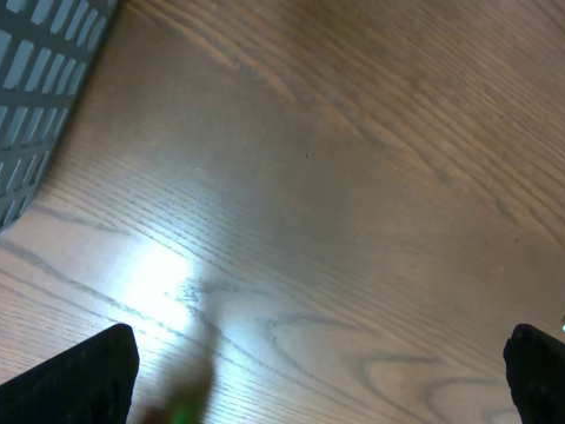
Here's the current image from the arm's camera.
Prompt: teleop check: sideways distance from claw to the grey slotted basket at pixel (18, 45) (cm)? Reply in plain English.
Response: The left/right gap between the gripper fingers and the grey slotted basket measures 15.1 centimeters to the left.

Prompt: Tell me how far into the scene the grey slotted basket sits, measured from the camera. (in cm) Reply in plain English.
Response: From where the picture was taken, the grey slotted basket is about 19.1 centimeters away.

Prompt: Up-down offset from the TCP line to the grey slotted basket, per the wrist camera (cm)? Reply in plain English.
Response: For the arm to point straight at the grey slotted basket, its up/down shift in the gripper's own frame is 6.4 centimeters up.

